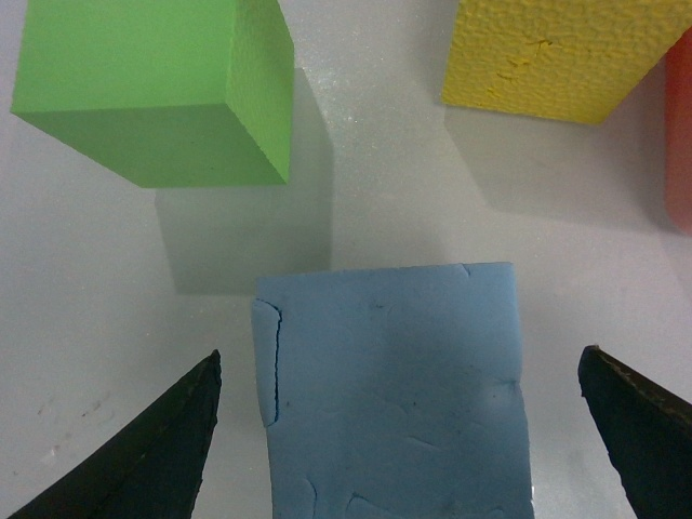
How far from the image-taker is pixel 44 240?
204 mm

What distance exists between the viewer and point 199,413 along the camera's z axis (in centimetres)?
8.8

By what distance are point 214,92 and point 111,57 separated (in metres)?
0.032

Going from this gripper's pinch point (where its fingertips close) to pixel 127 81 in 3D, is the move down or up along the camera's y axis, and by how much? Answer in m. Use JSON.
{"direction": "up", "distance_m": 0.073}

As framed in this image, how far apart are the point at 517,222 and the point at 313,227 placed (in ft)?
0.293

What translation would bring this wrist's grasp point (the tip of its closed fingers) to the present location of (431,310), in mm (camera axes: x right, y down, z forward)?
(12, -12, 1)

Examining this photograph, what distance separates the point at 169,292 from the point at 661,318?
0.208 m

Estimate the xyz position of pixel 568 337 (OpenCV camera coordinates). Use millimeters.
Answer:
(89, 30, 173)

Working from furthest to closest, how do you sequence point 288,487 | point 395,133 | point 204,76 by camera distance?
1. point 395,133
2. point 204,76
3. point 288,487

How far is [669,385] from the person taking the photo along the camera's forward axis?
16.5cm

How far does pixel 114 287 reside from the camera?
7.74 inches

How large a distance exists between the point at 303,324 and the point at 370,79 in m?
0.147

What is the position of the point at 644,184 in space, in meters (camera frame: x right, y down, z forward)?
(0.125, -0.034, 0.179)

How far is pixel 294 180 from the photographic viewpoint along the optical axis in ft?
0.665

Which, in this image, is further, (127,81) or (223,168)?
(223,168)

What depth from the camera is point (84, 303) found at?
19.6cm

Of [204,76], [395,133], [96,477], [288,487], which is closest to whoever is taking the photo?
[96,477]

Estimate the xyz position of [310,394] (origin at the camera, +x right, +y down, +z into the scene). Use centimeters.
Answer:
(-0.8, 3.0, 9.9)

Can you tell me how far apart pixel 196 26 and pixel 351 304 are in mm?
90

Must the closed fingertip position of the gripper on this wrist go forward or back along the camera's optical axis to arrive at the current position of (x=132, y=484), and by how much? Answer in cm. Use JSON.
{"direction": "back", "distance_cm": 3.4}

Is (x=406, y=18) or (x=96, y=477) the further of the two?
(x=406, y=18)

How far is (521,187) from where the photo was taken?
18.6cm

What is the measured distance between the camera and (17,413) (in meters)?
0.187

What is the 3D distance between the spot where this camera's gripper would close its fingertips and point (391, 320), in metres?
0.010

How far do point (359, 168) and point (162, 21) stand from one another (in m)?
0.101

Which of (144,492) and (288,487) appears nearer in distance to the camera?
(144,492)

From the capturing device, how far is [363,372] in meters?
0.099
